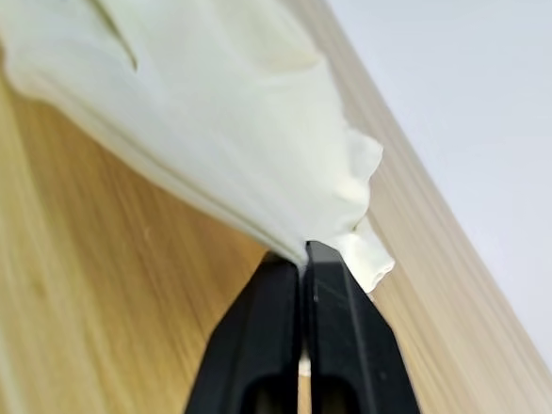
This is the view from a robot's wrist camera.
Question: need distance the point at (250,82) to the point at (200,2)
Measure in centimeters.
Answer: It comes to 5.4 cm.

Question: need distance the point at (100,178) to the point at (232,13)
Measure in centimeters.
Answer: It comes to 13.8 cm.

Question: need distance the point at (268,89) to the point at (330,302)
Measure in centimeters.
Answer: It comes to 16.4 cm.

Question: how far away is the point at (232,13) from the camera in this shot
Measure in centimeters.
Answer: 19.5 cm.

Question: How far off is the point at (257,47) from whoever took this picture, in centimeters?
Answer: Roughly 20.1 cm from the viewpoint.

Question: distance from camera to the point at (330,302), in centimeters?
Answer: Approximately 6.3 cm.

